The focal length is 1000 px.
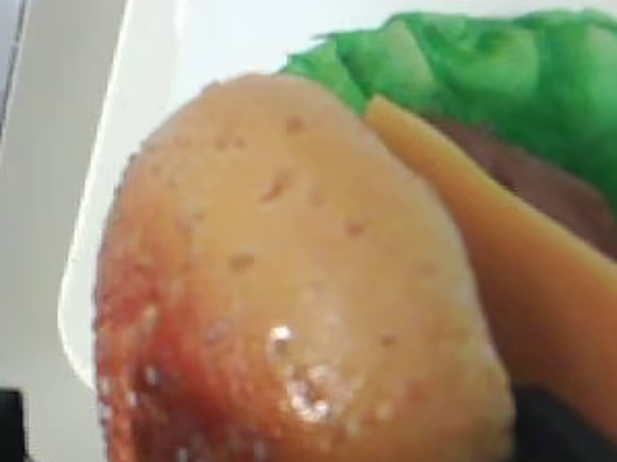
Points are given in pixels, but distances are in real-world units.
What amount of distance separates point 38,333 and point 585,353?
0.649 ft

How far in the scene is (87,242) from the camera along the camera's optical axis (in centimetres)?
28.0

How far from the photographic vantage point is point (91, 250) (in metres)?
0.278

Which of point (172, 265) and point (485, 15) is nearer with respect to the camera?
point (172, 265)

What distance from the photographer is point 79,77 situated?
10.24 inches

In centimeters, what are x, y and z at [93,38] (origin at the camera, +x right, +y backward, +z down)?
(-5.5, -25.7, -5.0)

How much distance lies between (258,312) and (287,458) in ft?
0.051

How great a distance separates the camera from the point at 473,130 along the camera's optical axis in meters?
0.152

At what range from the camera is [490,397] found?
10.7 cm

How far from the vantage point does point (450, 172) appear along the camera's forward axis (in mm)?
140

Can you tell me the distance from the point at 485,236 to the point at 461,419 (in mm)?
37

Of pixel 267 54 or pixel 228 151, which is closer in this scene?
pixel 228 151

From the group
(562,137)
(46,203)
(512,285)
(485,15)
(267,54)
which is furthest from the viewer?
(46,203)

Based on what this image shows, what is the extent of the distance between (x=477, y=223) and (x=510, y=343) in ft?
0.054

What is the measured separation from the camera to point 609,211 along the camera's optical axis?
147 millimetres

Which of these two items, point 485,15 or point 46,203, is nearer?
point 485,15

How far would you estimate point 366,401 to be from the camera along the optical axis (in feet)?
0.331

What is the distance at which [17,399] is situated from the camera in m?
0.115

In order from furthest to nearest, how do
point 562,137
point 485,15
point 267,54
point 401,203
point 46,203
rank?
1. point 46,203
2. point 267,54
3. point 485,15
4. point 562,137
5. point 401,203

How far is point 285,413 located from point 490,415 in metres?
0.021

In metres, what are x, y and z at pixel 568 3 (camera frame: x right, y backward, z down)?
(0.046, -0.183, -0.041)

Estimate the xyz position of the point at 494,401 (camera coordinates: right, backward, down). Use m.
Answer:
(0.020, -0.107, 0.018)
